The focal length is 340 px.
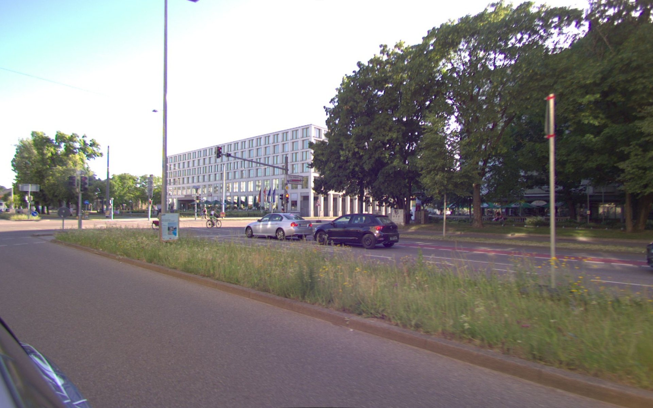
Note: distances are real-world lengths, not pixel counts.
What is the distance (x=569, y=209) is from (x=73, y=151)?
86495 mm

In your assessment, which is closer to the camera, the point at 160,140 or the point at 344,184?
the point at 160,140

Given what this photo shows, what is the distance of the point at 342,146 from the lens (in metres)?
26.3

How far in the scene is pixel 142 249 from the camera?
9.55m

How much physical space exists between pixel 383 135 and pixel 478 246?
37.4 ft

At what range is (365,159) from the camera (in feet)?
85.1

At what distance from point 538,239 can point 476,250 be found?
8.99m

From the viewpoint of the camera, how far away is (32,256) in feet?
34.6

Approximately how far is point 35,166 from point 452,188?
95752 millimetres

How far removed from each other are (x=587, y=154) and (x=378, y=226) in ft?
42.2

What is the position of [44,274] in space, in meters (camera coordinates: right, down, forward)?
(-6.14, 1.55, 7.54)

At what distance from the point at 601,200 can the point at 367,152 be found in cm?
4406

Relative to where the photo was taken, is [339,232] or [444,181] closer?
[339,232]

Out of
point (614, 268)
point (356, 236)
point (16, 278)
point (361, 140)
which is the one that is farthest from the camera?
point (361, 140)

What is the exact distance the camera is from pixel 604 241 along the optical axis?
58.9 ft

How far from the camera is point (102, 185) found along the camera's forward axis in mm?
66245

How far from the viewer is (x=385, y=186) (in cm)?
2601

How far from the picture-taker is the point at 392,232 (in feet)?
45.4

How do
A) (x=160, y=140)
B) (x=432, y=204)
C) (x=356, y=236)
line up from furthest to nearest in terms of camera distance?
(x=432, y=204)
(x=356, y=236)
(x=160, y=140)

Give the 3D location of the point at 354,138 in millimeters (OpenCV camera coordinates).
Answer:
(2539, -4704, 25666)

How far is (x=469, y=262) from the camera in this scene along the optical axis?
948 cm

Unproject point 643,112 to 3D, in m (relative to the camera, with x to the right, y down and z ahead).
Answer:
(17.06, -4.68, 17.96)
